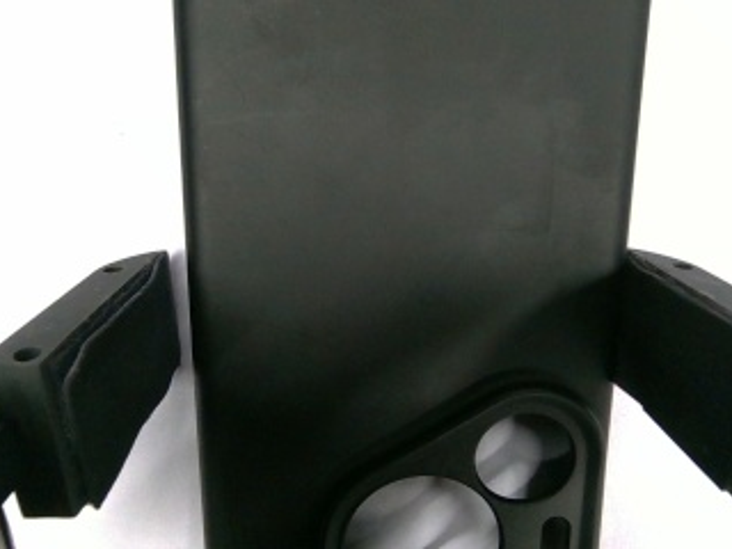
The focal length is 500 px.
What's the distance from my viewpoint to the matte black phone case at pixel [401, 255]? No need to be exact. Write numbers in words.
Three inches.
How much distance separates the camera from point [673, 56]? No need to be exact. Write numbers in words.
Four inches.
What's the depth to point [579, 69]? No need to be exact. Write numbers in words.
Three inches.
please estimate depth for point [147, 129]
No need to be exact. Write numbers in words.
Four inches.
